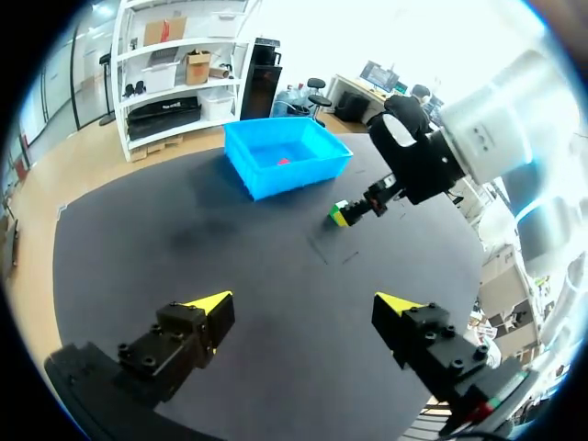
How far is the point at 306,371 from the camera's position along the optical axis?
191 millimetres

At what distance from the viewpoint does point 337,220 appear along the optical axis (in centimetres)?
34.7

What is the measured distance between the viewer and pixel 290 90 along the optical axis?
1.83 metres

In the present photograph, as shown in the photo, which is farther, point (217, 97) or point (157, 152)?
point (217, 97)

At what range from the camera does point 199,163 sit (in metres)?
0.34

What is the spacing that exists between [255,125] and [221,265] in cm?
29.2

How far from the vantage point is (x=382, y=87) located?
210.8 cm

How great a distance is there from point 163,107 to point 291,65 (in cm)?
148.2

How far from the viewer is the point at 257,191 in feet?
1.01

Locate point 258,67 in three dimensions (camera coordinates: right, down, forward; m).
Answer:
(-0.420, -1.498, 1.355)

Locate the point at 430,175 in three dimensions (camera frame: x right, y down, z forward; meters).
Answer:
(0.134, -0.051, 0.166)

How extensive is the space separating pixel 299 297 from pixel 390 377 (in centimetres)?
19.5

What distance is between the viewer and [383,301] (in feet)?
0.30

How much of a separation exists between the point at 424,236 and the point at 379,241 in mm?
168

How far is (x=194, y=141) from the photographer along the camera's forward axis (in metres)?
1.44

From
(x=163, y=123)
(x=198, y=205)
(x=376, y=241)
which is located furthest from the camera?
(x=163, y=123)

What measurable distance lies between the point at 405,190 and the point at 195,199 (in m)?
0.32

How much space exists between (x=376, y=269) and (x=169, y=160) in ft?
1.53

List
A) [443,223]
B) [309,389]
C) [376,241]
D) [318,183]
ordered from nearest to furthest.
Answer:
[309,389] < [376,241] < [318,183] < [443,223]

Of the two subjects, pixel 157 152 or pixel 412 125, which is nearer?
pixel 157 152

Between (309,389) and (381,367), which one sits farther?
(381,367)

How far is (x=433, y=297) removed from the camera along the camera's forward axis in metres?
0.31

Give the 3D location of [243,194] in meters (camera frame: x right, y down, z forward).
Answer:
(-0.105, -0.054, 0.327)
